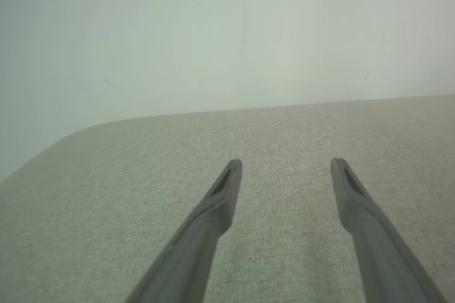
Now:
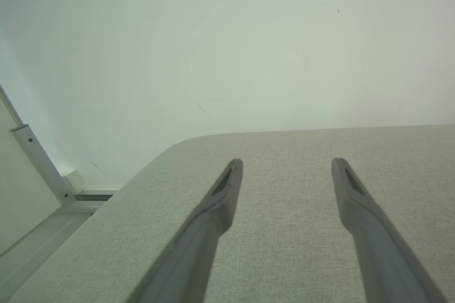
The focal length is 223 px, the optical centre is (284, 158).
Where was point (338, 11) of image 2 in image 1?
out of view
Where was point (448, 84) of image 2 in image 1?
[423, 47]
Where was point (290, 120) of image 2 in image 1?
[235, 95]
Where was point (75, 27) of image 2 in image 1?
out of view
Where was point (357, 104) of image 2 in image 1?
[317, 72]
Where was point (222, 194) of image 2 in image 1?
on the gripper
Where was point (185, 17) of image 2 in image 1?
out of view
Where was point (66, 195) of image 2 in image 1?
out of view
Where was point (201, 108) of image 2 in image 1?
[111, 82]
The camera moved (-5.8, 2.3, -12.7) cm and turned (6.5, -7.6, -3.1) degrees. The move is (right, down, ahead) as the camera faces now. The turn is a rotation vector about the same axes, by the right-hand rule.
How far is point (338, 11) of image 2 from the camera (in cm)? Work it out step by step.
In image 1: out of view, so can't triangulate
Depth ≈ 54.2 cm
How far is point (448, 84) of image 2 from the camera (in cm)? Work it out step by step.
In image 1: (423, 47)
Lens distortion: small
With the camera's turn undone = (423, 47) rotated by (-6.5, 7.6, 3.1) degrees = (465, 77)
Shift in x = 465 − 448 = 17 px
Pixels from centre = 465 − 284 = 181 px
Depth = (focal length × move right − pixels from centre × move ahead) ÷ shift = (223 × (-5.8) − 181 × (-12.7)) ÷ 17 = (-1293.4 − (-2298.7)) ÷ 17 = 1005.3 ÷ 17 = 59.1 cm
